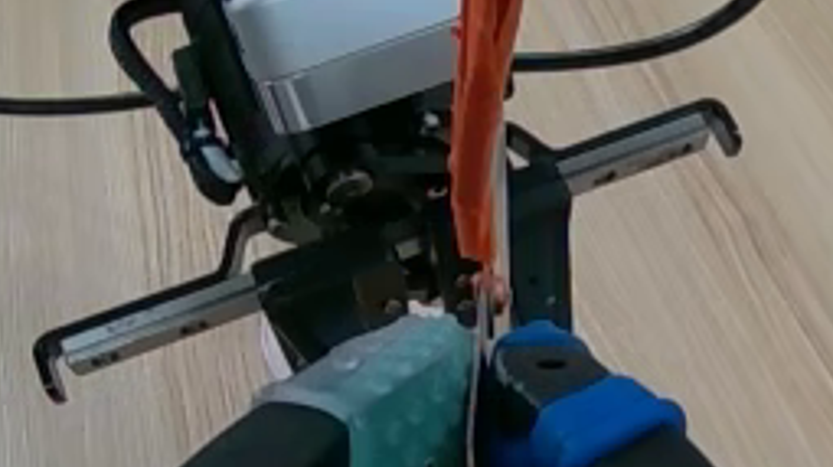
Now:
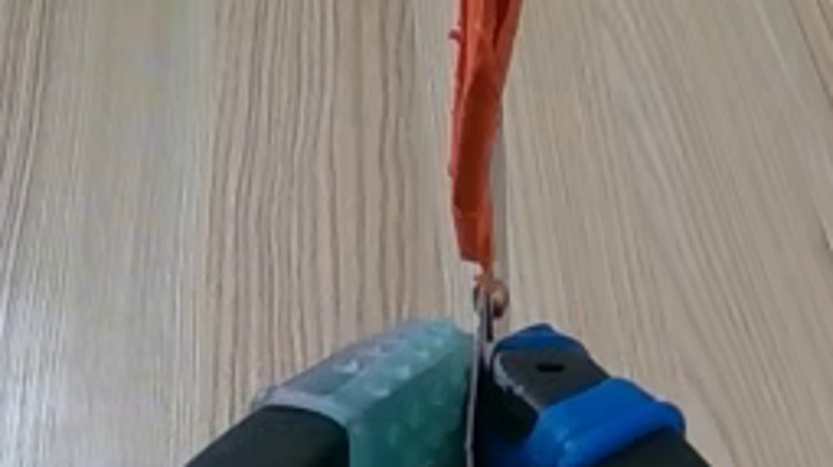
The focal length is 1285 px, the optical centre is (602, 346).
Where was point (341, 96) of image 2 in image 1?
hidden
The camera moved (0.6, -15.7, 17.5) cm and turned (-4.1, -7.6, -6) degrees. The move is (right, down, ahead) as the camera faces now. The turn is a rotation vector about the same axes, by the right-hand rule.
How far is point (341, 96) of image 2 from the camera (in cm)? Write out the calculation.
In image 1: hidden, so can't triangulate
Estimated depth ≈ 51.7 cm
